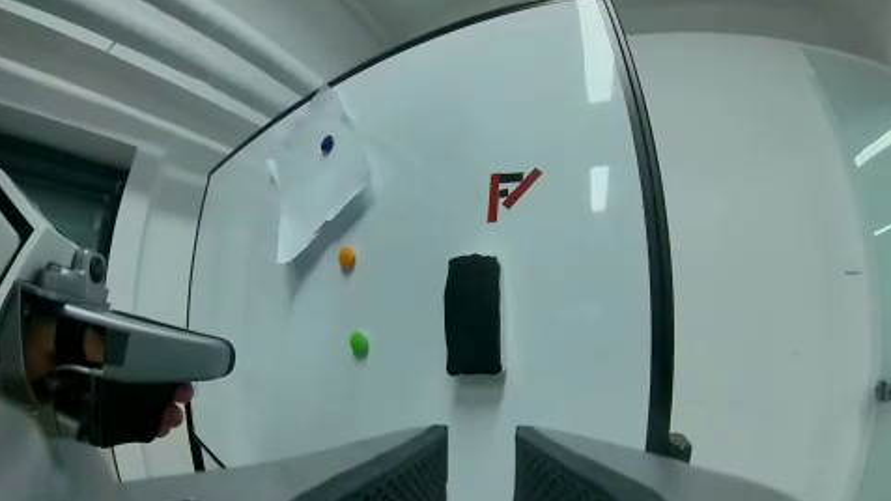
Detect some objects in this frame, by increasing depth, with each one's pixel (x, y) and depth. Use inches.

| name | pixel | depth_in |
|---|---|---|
| black whiteboard eraser | [473, 283] | 10.3 |
| white paper sheet | [318, 165] | 17.0 |

